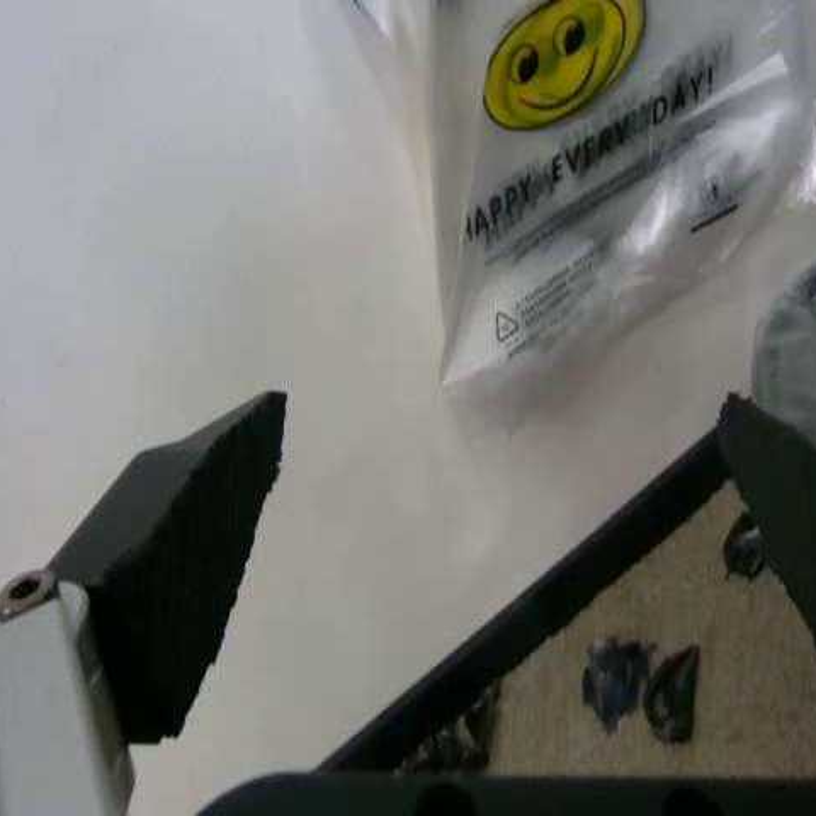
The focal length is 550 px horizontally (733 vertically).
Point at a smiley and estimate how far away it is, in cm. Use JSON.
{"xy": [568, 50], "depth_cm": 39.8}
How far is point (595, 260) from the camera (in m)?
0.439
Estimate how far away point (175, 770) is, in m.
0.463
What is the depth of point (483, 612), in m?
0.521
